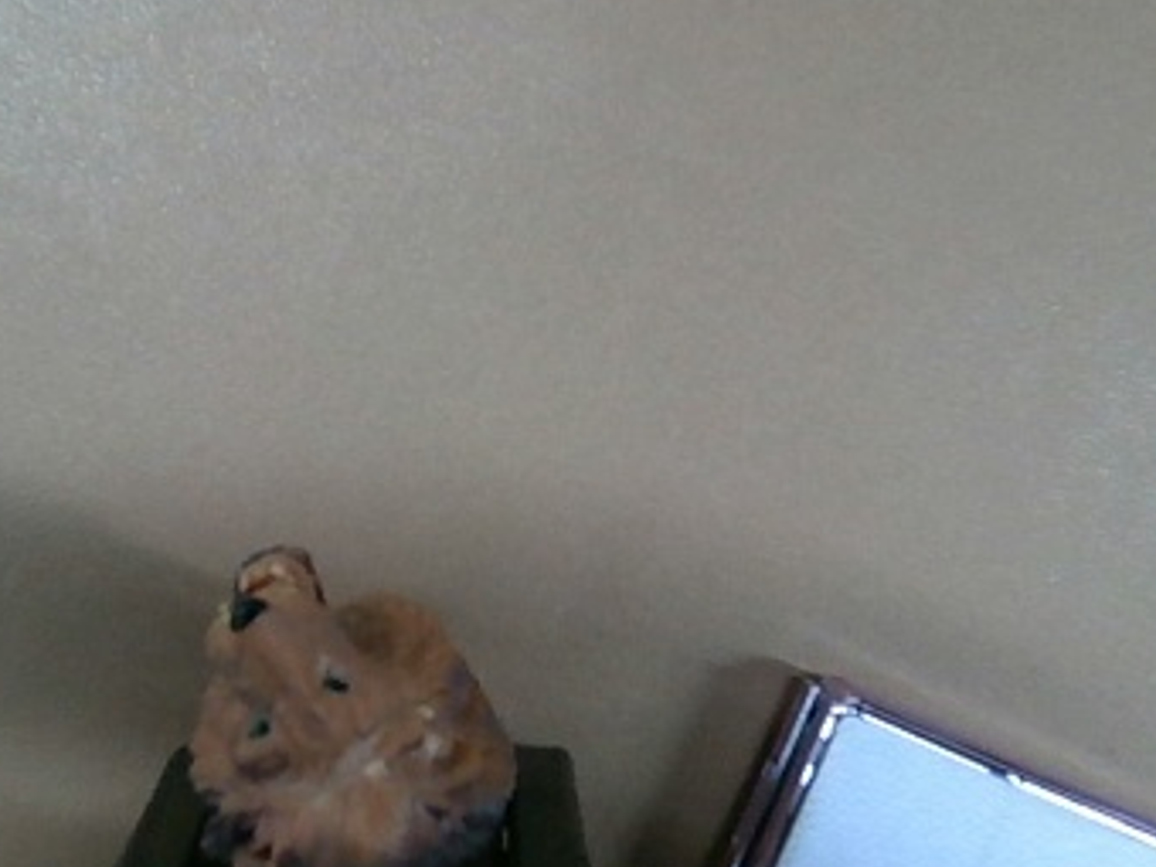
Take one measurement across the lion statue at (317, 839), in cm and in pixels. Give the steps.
Actual size ≈ 3.0 cm
Edges: (202, 839), (501, 839)
Size in pixels = 501 − 202 = 299 px
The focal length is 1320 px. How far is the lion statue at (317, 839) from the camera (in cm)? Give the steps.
Distance from the camera = focal length × actual size ÷ size in pixels = 1320 × 3.0 ÷ 299 = 13.2 cm
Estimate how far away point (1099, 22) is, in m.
0.204
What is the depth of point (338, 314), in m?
0.188
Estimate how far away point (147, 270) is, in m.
0.184
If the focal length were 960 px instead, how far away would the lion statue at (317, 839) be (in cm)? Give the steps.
Distance from the camera = focal length × actual size ÷ size in pixels = 960 × 3.0 ÷ 299 = 9.6 cm
